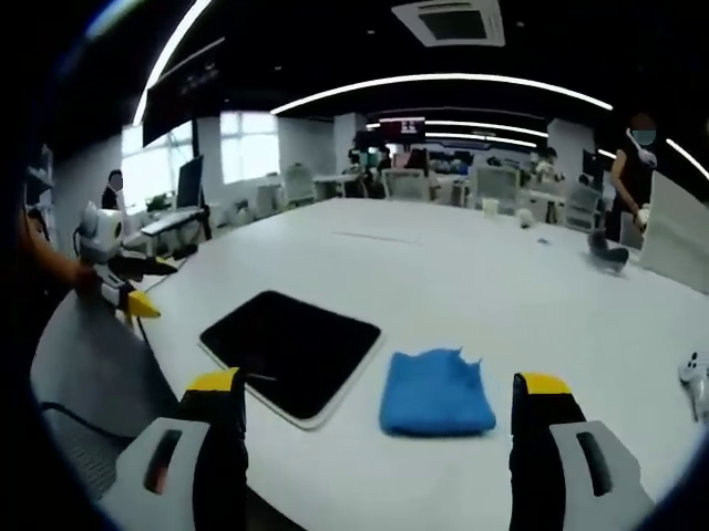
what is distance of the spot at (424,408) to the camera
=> 0.170m
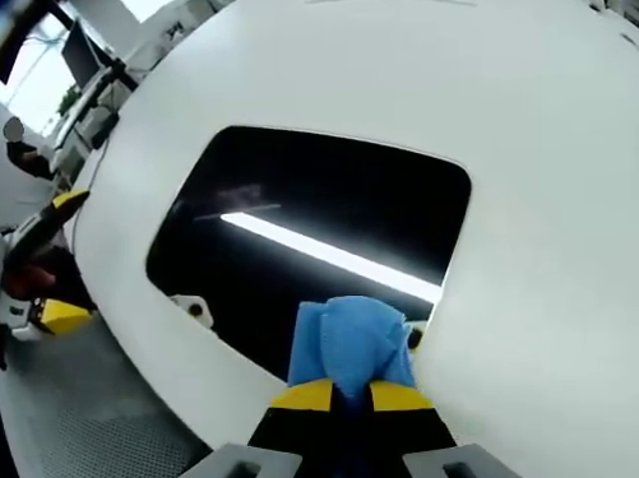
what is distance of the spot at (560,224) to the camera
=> 0.117m
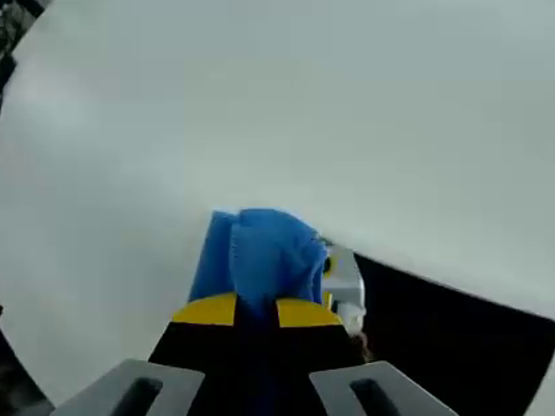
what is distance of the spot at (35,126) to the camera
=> 0.202m
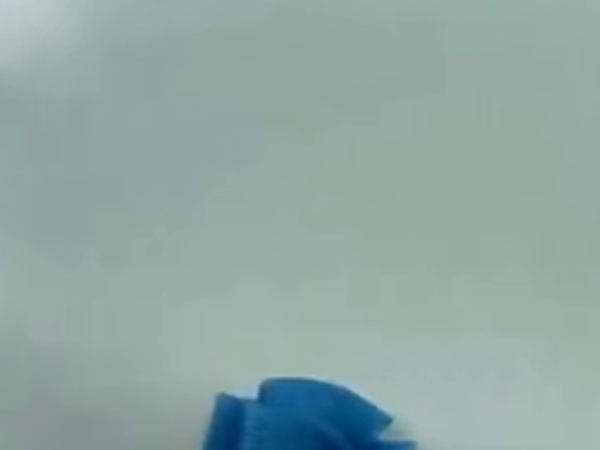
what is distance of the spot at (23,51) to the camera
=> 0.344m
